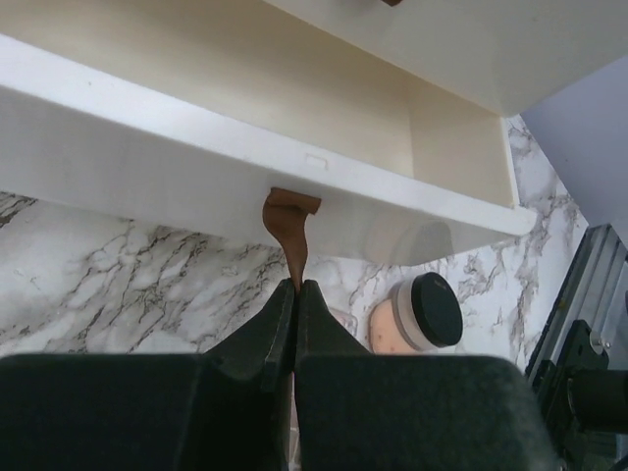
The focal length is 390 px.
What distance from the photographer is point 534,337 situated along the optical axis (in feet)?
1.416

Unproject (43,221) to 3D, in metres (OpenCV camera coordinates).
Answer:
(-0.156, -0.011, 0.216)

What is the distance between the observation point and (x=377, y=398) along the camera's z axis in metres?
0.032

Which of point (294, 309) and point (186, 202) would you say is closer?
point (294, 309)

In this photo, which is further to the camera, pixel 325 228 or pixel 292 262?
pixel 325 228

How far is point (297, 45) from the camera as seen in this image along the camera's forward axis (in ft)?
0.746

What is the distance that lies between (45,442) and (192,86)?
187 mm

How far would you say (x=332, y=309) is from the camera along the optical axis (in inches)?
11.72

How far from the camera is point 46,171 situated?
0.147 meters

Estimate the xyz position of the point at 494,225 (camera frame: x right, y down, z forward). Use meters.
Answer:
(0.084, -0.007, 0.182)

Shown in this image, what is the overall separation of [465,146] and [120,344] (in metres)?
0.231

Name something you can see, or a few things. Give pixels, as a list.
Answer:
- bottom drawer (147, 147)

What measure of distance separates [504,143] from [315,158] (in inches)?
4.98

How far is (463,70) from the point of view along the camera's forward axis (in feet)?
0.565

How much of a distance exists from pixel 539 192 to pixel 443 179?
0.368 m

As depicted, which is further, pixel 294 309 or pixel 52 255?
pixel 52 255

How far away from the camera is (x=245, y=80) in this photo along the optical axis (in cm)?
20.5

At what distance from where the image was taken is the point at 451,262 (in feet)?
1.284
